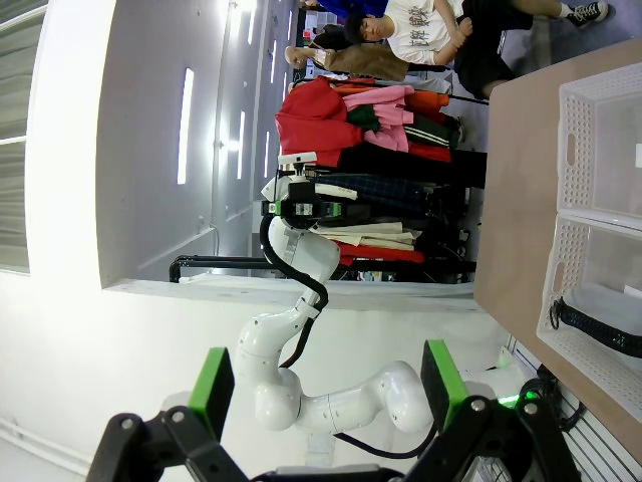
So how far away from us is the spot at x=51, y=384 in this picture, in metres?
The spot at x=51, y=384 sits about 1.920 m away.
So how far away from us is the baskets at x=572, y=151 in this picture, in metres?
The baskets at x=572, y=151 sits about 0.477 m away.
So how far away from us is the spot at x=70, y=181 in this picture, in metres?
The spot at x=70, y=181 sits about 1.701 m away.
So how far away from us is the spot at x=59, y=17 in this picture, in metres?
The spot at x=59, y=17 sits about 1.492 m away.
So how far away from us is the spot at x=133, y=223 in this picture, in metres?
The spot at x=133, y=223 sits about 2.228 m away.
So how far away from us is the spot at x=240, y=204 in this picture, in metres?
The spot at x=240, y=204 sits about 5.075 m away.
